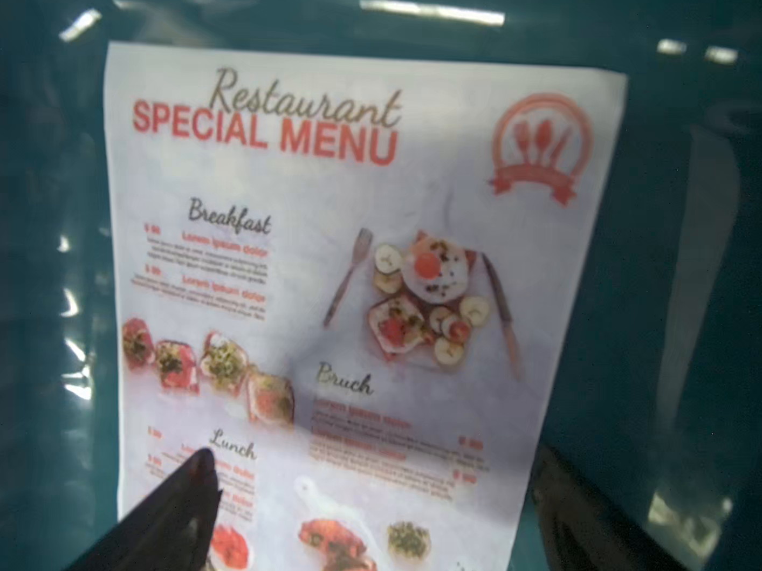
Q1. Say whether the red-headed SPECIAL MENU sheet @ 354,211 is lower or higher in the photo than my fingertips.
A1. In the photo, the red-headed SPECIAL MENU sheet @ 354,211 appears higher than the fingertips.

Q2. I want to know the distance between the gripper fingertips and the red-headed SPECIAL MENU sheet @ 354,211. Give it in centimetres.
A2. It measures 6.4 centimetres.

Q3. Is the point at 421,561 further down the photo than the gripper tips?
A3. Yes.

